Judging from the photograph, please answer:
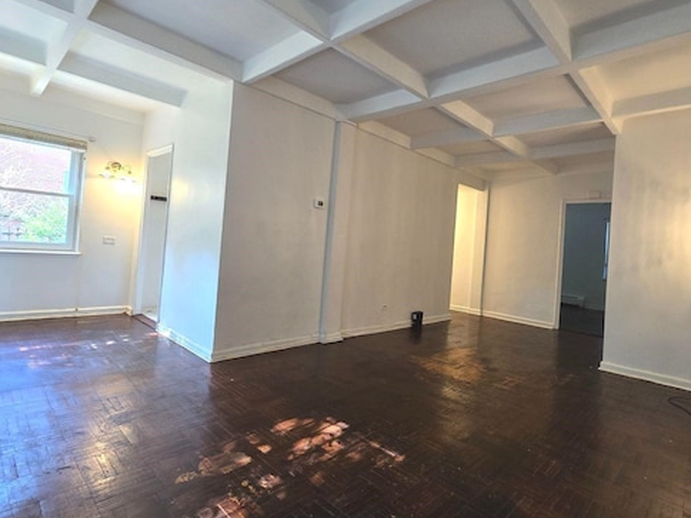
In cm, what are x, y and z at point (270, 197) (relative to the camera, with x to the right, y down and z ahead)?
(-81, -69, 426)

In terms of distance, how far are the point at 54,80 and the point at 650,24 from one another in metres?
6.19

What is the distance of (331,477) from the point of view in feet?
6.91

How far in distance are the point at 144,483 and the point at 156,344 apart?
8.96ft

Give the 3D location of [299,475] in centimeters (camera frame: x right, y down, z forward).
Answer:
(-24, 117, 212)

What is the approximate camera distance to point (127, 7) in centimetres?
302

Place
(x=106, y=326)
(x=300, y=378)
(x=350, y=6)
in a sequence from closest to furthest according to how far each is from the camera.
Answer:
(x=350, y=6)
(x=300, y=378)
(x=106, y=326)

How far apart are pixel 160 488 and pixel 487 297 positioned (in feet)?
22.5

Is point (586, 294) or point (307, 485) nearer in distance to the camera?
point (307, 485)

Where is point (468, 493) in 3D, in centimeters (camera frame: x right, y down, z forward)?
(65, 122, 198)

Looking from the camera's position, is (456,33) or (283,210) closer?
(456,33)

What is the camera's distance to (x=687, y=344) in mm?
3660

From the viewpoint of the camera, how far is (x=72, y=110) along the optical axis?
540cm

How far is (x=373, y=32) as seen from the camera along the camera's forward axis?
2.95m

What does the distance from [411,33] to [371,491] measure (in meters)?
3.15

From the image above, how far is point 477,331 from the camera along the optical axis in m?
6.10

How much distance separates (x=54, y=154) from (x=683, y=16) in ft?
22.5

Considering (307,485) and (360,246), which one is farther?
(360,246)

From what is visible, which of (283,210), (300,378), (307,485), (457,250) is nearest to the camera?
(307,485)

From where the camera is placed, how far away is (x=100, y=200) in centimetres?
573

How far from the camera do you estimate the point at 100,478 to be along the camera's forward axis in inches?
81.7

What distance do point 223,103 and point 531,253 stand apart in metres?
5.83

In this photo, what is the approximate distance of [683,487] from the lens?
2071mm
